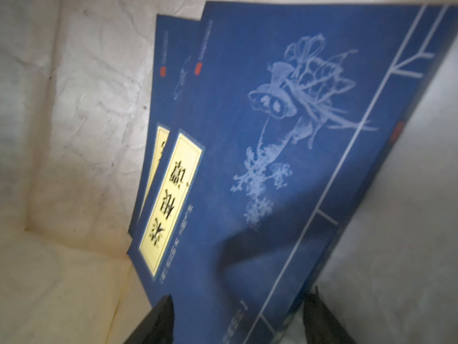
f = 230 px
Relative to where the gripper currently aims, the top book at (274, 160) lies 1.4 cm to the right and 5.3 cm up.
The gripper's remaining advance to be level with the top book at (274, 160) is 2.7 cm.
